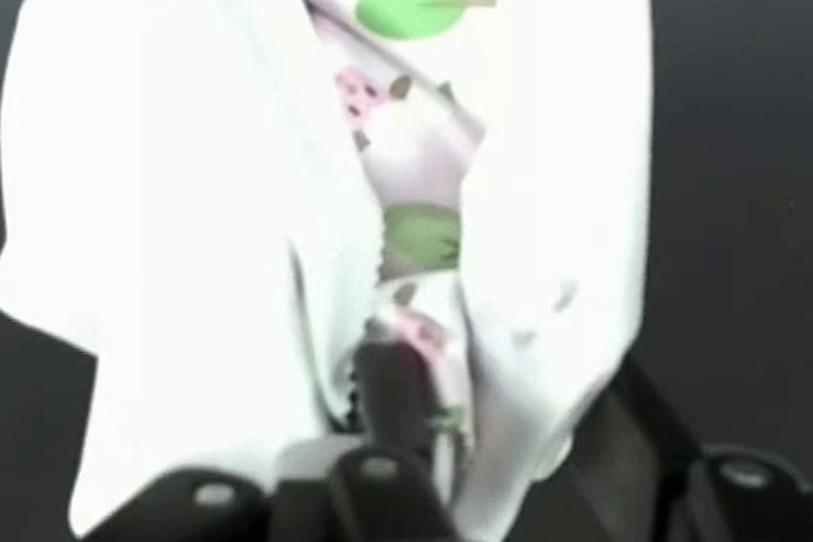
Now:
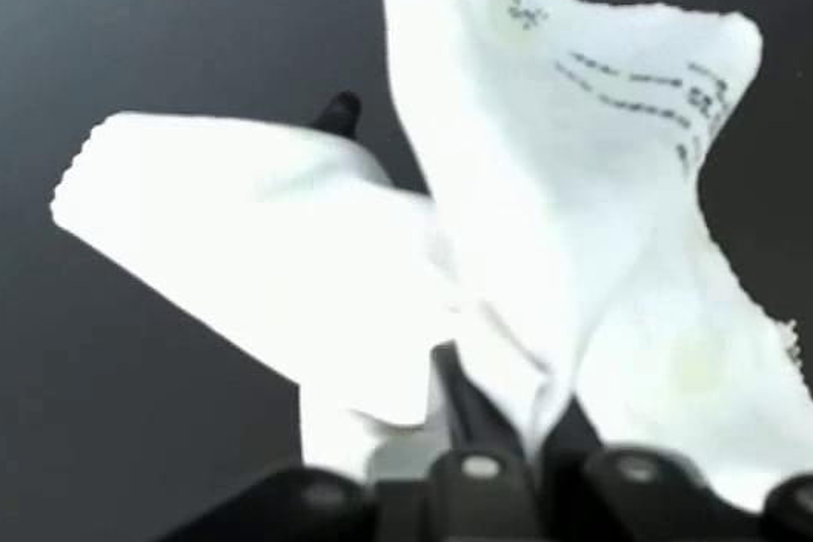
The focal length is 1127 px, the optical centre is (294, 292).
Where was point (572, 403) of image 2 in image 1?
moved
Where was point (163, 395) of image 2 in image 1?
out of view
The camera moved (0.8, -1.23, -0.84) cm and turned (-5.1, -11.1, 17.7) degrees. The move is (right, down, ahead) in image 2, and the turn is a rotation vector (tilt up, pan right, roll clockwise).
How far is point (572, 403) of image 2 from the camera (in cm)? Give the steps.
Same point in image 1: it moved, so can't triangulate
Estimated depth ≈ 14.8 cm
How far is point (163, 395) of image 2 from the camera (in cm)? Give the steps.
Same point in image 1: out of view, so can't triangulate
Estimated depth ≈ 51.8 cm
